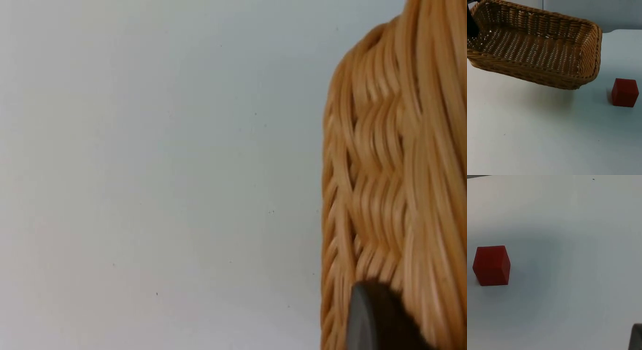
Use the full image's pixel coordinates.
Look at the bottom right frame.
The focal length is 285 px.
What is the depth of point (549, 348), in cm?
41.7
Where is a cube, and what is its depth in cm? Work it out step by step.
Position in the image: (491, 265)
Edges: (490, 246), (492, 285)
Apparent span = sqrt((492 - 490)^2 + (285 - 246)^2) = 39 px
True span ≈ 6.8 cm
Depth = focal length * true span / apparent span = 285 * 6.8 / 39 = 49.7 cm
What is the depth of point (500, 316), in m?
0.46
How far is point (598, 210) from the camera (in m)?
0.60
